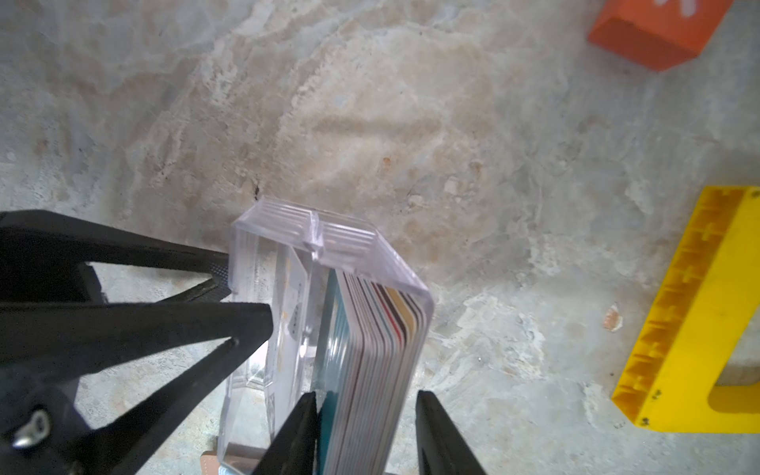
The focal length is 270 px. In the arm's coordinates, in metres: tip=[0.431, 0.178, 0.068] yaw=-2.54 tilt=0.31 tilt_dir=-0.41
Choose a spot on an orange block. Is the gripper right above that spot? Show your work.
Orange block: pixel (658, 33)
Spot straight below the gripper: (380, 337)
Gap right in the picture ≈ 0.090 m
Gap up in the picture ≈ 0.115 m
Picture right, in the arm's axes = (cos(yaw), sin(yaw)) = (cos(-2.54), sin(-2.54)) = (-0.824, -0.566)
Picture up, in the arm's axes = (-sin(yaw), cos(yaw)) = (0.566, -0.824)
Move = gap right · picture right + gap up · picture up = 0.090 · (-0.824, -0.566) + 0.115 · (0.566, -0.824) = (-0.009, -0.146) m
Goal = tip + move = (0.431, 0.178) + (-0.009, -0.146) = (0.422, 0.032) m
Distance to move = √((-0.009)² + (-0.146)²) = 0.146 m
Lined up (within 0.02 m)? 0.146 ≥ 0.02, so no
